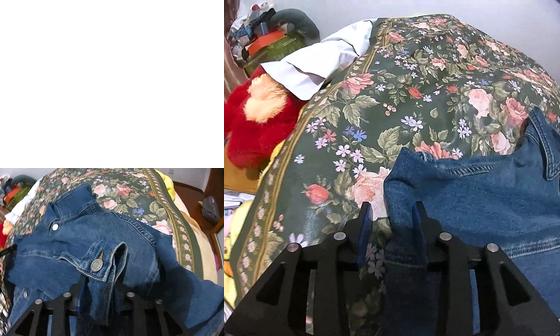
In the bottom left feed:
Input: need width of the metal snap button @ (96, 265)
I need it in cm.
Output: 1.7 centimeters
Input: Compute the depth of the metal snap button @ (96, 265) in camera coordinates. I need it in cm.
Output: 11.1 centimeters
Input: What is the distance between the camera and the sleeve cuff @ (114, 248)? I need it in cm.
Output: 10.9 centimeters
